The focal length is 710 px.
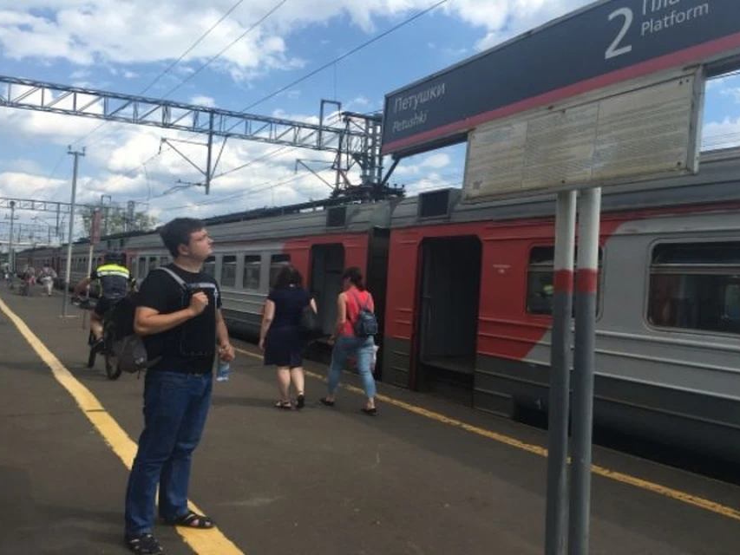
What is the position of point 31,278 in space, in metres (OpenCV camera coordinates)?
(-17.82, 0.07, 37.14)

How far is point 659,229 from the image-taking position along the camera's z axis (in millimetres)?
6136

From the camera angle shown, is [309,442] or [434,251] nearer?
[309,442]

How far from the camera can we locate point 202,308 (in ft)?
12.8

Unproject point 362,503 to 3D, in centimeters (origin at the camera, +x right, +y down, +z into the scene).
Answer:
(-5, 154, 485)

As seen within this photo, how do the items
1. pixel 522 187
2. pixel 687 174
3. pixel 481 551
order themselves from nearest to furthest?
pixel 687 174
pixel 522 187
pixel 481 551

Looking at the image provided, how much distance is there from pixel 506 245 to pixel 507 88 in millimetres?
4287

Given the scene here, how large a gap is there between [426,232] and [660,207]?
11.2 feet

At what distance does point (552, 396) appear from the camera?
2.78 meters

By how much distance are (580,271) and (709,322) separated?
143 inches

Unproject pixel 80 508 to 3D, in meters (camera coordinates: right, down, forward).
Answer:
(-1.82, 1.45, 4.44)

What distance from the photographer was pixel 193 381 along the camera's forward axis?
395 centimetres

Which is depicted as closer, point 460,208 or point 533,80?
point 533,80

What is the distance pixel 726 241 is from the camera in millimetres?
5670

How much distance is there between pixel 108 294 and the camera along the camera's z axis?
9981 mm

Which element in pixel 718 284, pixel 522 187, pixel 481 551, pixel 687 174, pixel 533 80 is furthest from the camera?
pixel 718 284

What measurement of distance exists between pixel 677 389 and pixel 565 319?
12.1ft

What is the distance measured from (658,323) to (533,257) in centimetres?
161

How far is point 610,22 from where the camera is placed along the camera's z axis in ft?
10.9

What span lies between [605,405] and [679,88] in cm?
458

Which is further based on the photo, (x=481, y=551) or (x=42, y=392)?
(x=42, y=392)

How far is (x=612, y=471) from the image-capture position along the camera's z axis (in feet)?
19.5

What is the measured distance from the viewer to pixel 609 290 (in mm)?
6504
